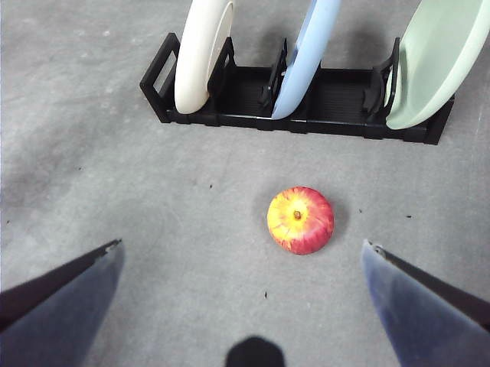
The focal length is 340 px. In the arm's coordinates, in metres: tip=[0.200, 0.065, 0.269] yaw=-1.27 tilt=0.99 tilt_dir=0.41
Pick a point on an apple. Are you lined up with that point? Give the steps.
Apple: at (300, 221)
Going straight down, the gripper lands at: (291, 356)
Gap right in the picture ≈ 0.020 m
Gap up in the picture ≈ 0.116 m
Picture right, in the arm's axes = (cos(yaw), sin(yaw)) = (cos(-1.27), sin(-1.27)) = (0.296, -0.955)
Picture up, in the arm's axes = (-sin(yaw), cos(yaw)) = (0.955, 0.296)
Move = gap right × picture right + gap up × picture up = 0.020 × (0.296, -0.955) + 0.116 × (0.955, 0.296) = (0.117, 0.015) m
New position = tip + move = (0.200, 0.065) + (0.117, 0.015) = (0.317, 0.080) m
Distance to move = √(0.117² + 0.015²) = 0.118 m
Lined up (within 0.02 m)? 0.118 ≥ 0.02, so no
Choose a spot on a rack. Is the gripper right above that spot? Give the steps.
Rack: at (253, 102)
Going straight down, the gripper lands at: (291, 356)
Gap right in the picture ≈ -0.035 m
Gap up in the picture ≈ 0.350 m
Picture right, in the arm's axes = (cos(yaw), sin(yaw)) = (cos(-1.27), sin(-1.27)) = (0.296, -0.955)
Picture up, in the arm's axes = (-sin(yaw), cos(yaw)) = (0.955, 0.296)
Move = gap right × picture right + gap up × picture up = -0.035 × (0.296, -0.955) + 0.350 × (0.955, 0.296) = (0.324, 0.137) m
New position = tip + move = (0.200, 0.065) + (0.324, 0.137) = (0.524, 0.202) m
Distance to move = √(0.324² + 0.137²) = 0.352 m
Lined up (within 0.02 m)? 0.352 ≥ 0.02, so no
